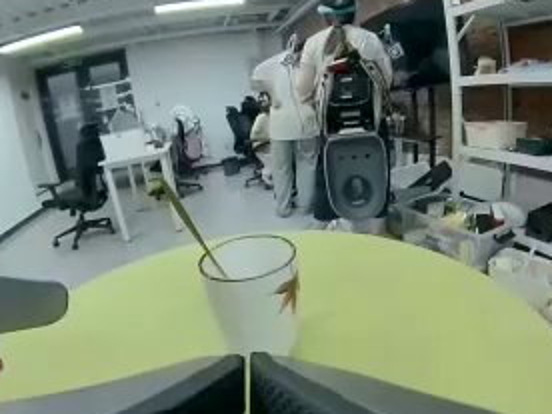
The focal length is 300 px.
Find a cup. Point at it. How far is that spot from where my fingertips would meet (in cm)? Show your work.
Where the fingertips would meet: pixel (226, 346), depth ≈ 10.7 cm
Cup: pixel (255, 299), depth ≈ 22.8 cm
Forward = object depth - fingertip depth = 22.8 - 10.7 = 12.1 cm
Right of the fingertips ≈ 1.5 cm
Down from the fingertips ≈ 2.0 cm
Straight-line distance = √(forward² + right² + down²) = √(12.1² + 1.5² + 2.0²) = 12.4 cm
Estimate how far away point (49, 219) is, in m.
4.659
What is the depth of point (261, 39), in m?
5.822
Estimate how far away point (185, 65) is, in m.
5.666
